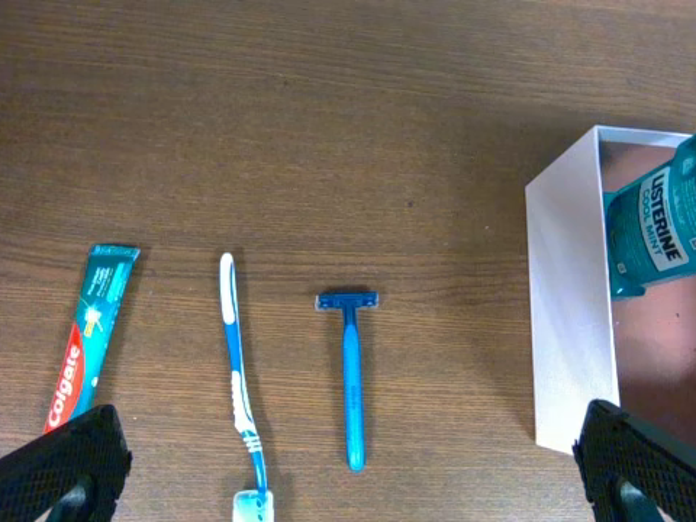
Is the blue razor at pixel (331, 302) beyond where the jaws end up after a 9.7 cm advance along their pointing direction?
yes
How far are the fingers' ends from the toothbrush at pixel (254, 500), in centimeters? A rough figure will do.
roughly 23 cm
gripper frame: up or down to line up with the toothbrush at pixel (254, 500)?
Move down.
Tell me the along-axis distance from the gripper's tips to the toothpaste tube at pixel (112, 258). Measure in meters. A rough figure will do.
About 0.21 m along the axis.
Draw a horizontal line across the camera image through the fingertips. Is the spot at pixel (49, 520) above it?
No.
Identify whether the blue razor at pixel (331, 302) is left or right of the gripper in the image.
Left.
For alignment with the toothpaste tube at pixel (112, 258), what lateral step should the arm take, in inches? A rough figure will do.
Probably 6 in left.
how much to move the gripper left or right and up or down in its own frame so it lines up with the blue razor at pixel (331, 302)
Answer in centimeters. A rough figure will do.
It's 2 cm left and 9 cm down.
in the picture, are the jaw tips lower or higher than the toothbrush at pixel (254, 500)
The jaw tips are higher in the picture.
